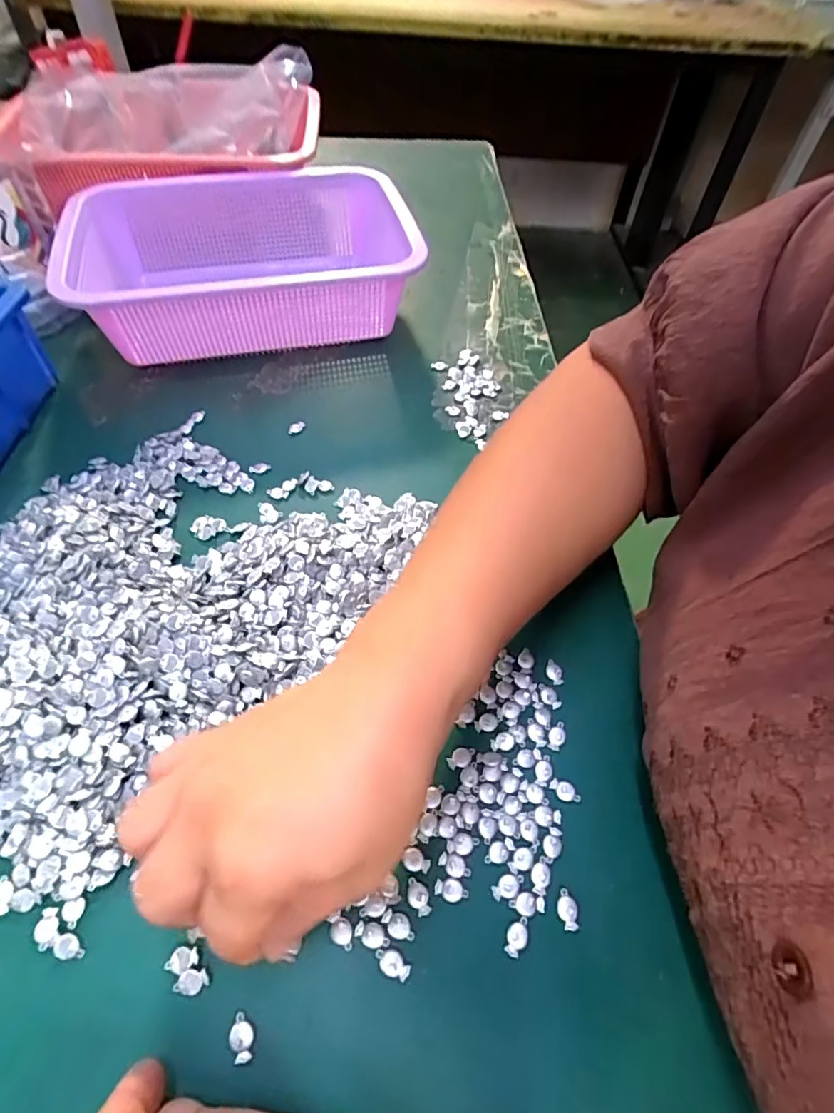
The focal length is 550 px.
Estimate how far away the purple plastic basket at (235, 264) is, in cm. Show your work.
Endpoints: (45, 283), (427, 247)
True span ≈ 32.2 cm
Apparent span = √((427 − 45)² + (283 − 247)²) = 384 px
Distance from the camera = focal length × true span ÷ apparent span = 550 × 32.2 ÷ 384 = 46.1 cm
